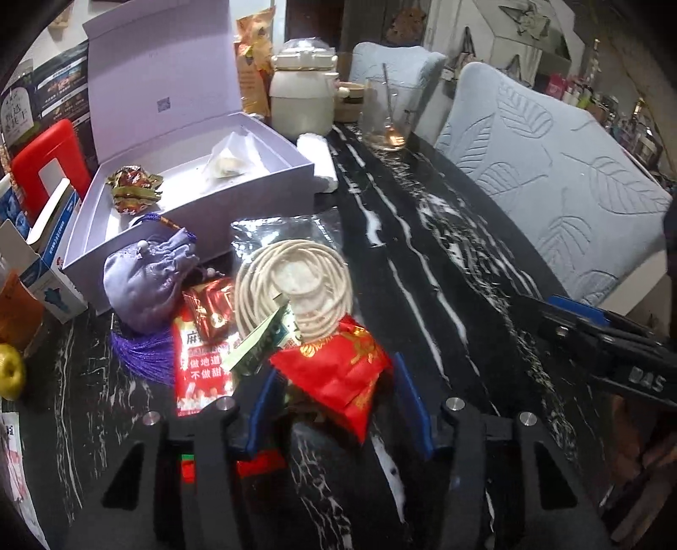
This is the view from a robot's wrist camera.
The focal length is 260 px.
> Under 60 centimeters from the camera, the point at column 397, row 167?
yes
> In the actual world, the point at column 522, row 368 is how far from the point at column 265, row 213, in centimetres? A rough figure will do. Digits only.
24
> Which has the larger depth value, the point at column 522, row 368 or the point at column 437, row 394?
point at column 522, row 368
